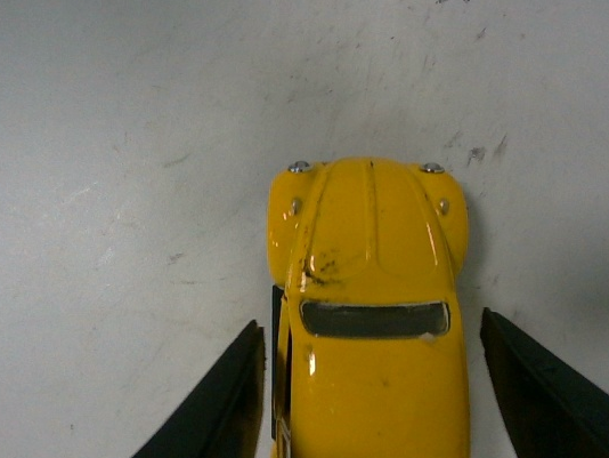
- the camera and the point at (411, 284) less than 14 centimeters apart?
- Yep
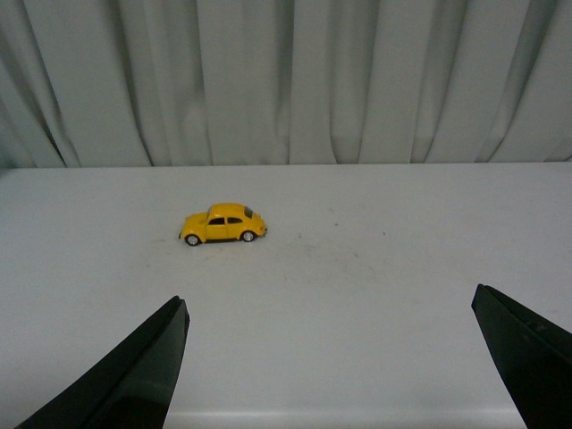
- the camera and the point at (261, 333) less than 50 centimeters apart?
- Yep
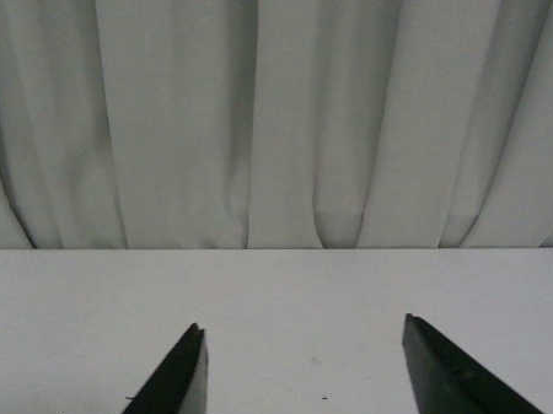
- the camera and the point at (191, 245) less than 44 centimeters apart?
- Nope
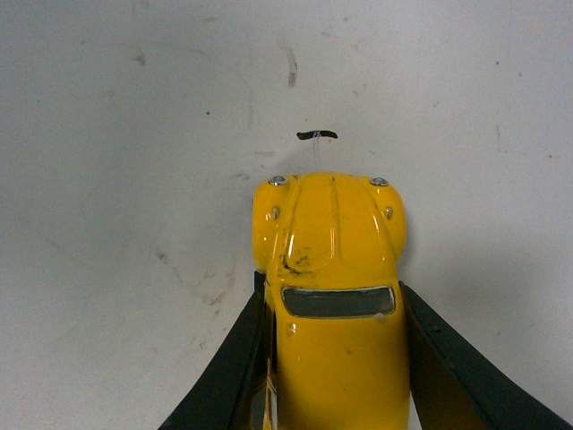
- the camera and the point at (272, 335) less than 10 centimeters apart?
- Yep
